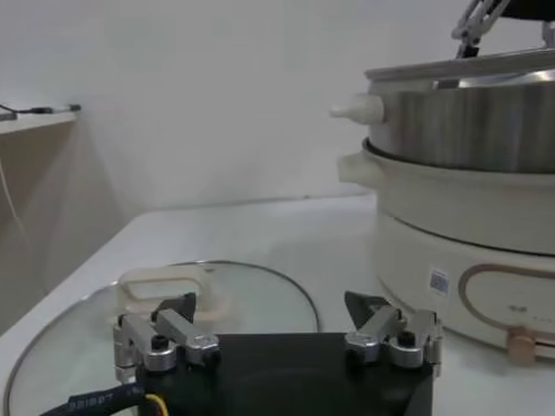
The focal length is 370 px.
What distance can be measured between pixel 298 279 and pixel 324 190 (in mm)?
299

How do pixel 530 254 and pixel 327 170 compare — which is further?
pixel 327 170

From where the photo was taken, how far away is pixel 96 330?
1.204ft

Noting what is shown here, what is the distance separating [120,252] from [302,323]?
33.4 centimetres

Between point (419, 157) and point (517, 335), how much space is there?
146 millimetres

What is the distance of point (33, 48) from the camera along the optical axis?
652 millimetres

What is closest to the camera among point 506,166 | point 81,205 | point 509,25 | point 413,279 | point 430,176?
point 506,166

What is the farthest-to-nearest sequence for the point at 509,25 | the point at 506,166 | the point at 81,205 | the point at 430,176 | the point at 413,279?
the point at 81,205
the point at 509,25
the point at 413,279
the point at 430,176
the point at 506,166

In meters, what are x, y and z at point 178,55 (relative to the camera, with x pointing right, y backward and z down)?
(-0.176, -0.644, -0.268)

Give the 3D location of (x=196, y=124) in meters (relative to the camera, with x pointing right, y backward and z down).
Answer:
(-0.152, -0.681, -0.154)

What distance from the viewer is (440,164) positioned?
0.931 ft

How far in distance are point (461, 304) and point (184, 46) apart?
1.903 ft

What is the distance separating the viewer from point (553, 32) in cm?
37.7

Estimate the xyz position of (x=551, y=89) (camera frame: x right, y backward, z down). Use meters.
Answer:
(0.159, -0.226, -0.069)

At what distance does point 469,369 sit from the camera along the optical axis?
28.9 cm

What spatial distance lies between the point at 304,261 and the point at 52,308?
310 mm

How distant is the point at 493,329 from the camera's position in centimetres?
28.9

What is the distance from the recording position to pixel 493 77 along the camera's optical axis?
24.1 centimetres

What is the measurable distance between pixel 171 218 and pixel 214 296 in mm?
357

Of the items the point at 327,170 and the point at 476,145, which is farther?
the point at 327,170

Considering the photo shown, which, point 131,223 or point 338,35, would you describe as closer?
point 338,35

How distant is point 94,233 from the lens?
76.2 centimetres

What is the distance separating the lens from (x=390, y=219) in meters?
0.355
